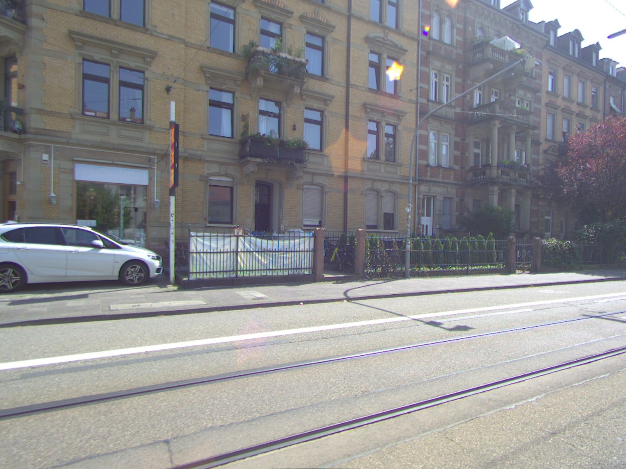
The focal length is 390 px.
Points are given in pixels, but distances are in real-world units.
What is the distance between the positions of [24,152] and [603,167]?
29.1 m

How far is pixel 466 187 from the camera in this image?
24420mm

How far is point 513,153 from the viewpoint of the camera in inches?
1093

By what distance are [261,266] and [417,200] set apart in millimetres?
13922

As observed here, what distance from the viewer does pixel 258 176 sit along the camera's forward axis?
17830mm

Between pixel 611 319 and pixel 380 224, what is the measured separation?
558 inches

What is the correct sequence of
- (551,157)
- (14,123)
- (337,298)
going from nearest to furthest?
(337,298), (14,123), (551,157)

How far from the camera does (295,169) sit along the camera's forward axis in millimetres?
17539

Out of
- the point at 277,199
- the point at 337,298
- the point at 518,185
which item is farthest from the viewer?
the point at 518,185

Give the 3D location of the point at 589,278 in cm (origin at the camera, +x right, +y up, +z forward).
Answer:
(1117, -173, 1551)

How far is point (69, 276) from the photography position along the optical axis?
31.4 feet

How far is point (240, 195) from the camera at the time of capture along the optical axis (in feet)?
56.5

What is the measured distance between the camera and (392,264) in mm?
13496

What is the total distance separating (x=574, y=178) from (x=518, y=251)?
5.80 metres

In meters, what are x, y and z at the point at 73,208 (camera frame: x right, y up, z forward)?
(-8.66, 0.91, 13.98)

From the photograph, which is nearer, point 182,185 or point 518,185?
point 182,185

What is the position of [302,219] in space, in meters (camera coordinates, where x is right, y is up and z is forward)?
(-0.54, 0.74, 19.20)

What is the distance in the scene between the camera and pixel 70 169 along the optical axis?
13903mm

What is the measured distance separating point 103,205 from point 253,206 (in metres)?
11.8

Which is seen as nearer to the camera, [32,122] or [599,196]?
[32,122]

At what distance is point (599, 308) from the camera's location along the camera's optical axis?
27.6 ft

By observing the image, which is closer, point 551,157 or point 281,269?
point 281,269

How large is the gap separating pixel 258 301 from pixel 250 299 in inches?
8.3
